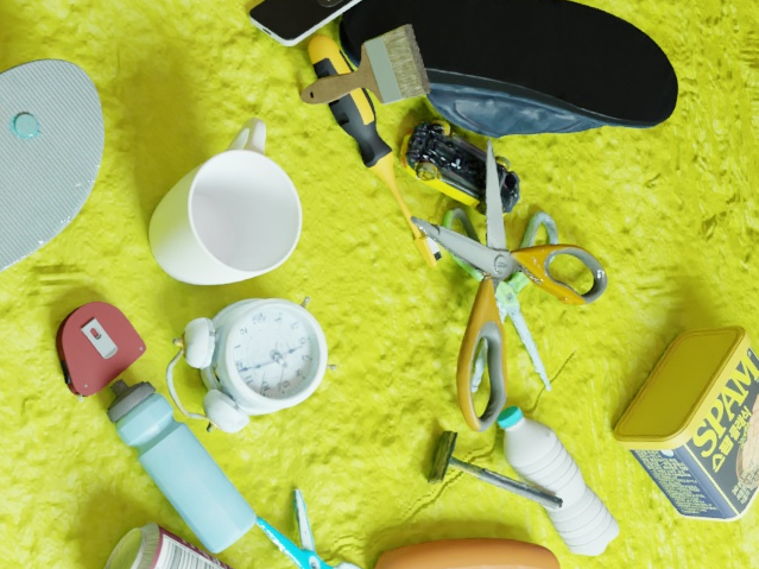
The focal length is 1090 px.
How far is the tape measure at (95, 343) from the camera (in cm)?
72.2
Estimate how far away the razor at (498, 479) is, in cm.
83.8
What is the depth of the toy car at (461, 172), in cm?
86.0
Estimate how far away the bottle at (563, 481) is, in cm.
86.6
